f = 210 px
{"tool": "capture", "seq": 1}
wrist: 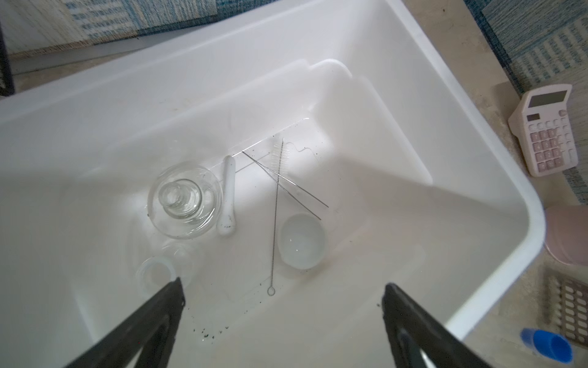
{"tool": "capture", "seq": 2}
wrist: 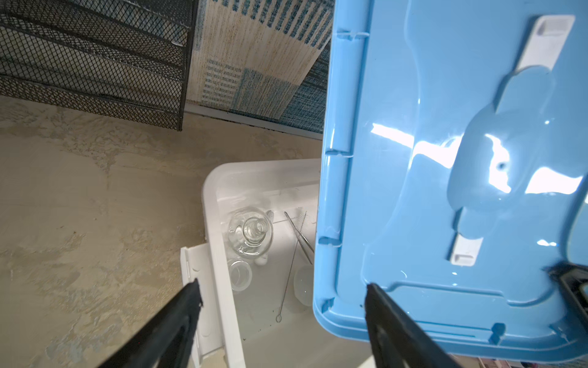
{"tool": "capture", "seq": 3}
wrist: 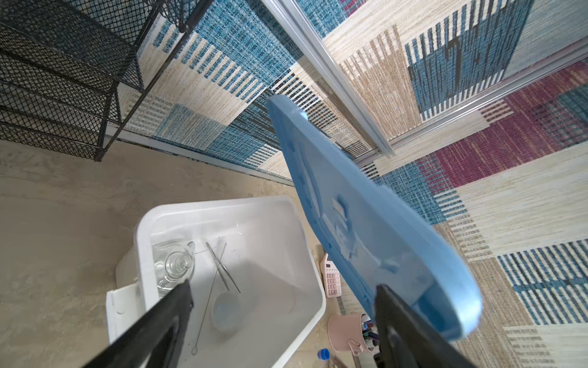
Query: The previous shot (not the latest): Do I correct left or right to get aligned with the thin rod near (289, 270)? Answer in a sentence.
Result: For alignment with the thin rod near (289, 270), the direction of travel is right.
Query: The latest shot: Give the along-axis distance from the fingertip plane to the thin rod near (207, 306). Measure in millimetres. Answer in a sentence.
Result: The thin rod near (207, 306) lies ahead of the gripper tips, along the gripper axis, by 198 millimeters.
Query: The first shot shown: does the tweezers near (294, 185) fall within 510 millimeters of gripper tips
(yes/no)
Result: Yes.
